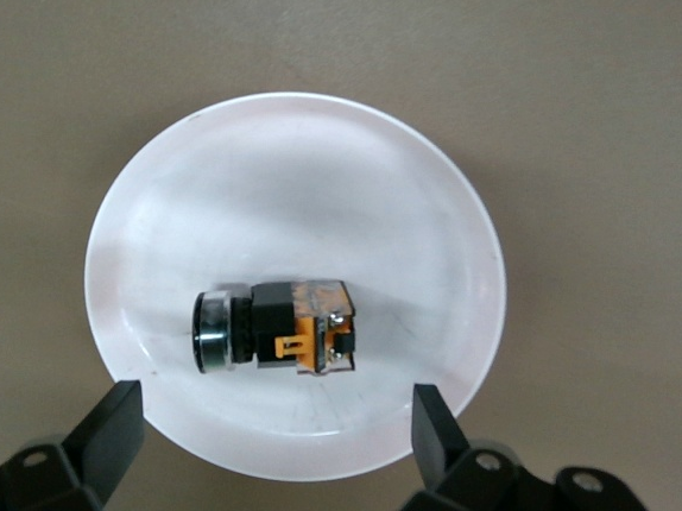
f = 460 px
The separation between the fingertips and the pale round plate at column 270, row 187 measures 8.9 cm.
